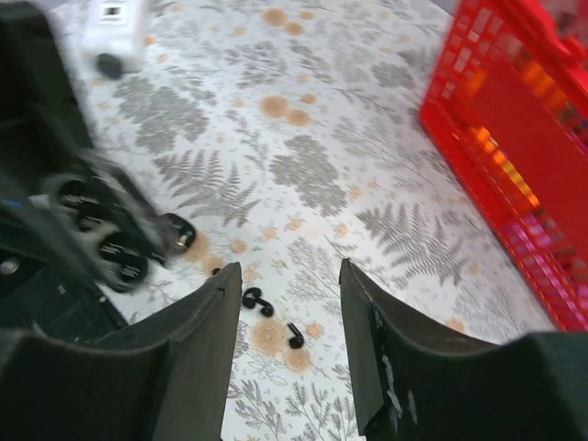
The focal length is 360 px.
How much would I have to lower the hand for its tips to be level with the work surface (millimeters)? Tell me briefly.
The drop is 297 mm.
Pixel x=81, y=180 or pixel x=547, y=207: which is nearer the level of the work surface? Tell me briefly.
Pixel x=547, y=207 is lower.
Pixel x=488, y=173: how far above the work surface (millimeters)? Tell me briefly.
Its height is 65 mm.
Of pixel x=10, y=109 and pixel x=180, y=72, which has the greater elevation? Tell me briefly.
It's pixel x=10, y=109.
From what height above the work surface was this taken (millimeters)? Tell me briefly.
It's 444 mm up.
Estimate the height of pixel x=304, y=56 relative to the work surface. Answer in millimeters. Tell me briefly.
It's 0 mm up.
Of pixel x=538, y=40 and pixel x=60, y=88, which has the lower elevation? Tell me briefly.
Pixel x=538, y=40 is lower.
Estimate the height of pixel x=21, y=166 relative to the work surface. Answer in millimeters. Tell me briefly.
Its height is 260 mm.
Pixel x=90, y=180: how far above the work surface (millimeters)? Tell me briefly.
It's 283 mm up.
